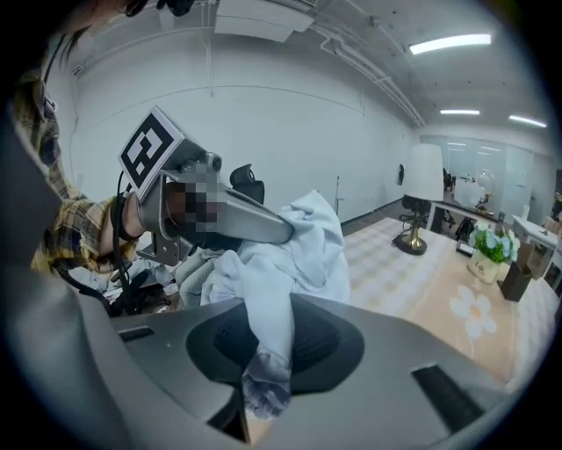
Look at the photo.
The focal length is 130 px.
When the spot at [306, 127] and the spot at [364, 184] are compared by camera distance, the farther is the spot at [364, 184].
The spot at [335, 166] appears at a camera distance of 5.9 feet.
Between the spot at [384, 159] and the spot at [373, 252], the greater distance from the camera belongs to the spot at [384, 159].
Looking through the camera, the spot at [259, 147] is about 4.3 feet away.
